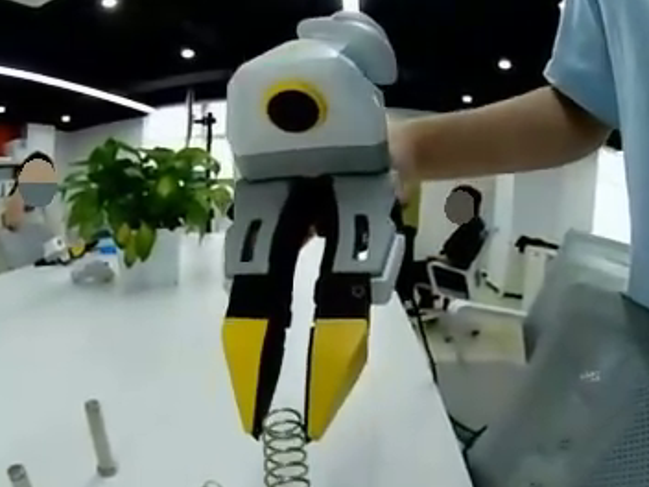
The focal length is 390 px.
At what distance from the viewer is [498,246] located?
4.284 meters

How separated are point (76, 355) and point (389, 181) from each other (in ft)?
1.448

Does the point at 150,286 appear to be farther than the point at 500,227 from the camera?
No

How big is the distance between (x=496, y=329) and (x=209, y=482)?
130.85 inches

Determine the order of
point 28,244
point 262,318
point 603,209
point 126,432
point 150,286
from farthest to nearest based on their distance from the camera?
point 603,209
point 28,244
point 150,286
point 126,432
point 262,318

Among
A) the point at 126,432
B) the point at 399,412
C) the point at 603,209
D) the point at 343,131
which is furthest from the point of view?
the point at 603,209

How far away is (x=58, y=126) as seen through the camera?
5582 mm

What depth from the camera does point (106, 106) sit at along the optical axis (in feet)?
17.966

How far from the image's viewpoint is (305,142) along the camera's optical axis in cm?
18.2

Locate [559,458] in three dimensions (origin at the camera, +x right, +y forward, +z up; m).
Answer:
(0.166, 0.201, -0.134)

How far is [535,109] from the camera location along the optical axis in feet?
0.957

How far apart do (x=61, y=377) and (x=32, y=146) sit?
22.144 ft

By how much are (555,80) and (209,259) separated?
3.528ft

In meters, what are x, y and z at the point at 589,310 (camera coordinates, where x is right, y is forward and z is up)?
(0.190, 0.229, -0.035)

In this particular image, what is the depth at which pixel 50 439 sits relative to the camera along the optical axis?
0.233m

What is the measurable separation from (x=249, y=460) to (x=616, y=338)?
0.911 feet

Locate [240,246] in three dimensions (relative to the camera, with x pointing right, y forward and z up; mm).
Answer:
(-39, 180, -1)

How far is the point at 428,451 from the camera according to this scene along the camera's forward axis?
0.275m

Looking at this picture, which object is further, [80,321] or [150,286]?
[150,286]

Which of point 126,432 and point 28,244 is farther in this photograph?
point 28,244

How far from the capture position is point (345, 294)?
15.6 cm

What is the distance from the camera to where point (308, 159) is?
0.626 feet

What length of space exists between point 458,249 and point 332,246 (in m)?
2.799
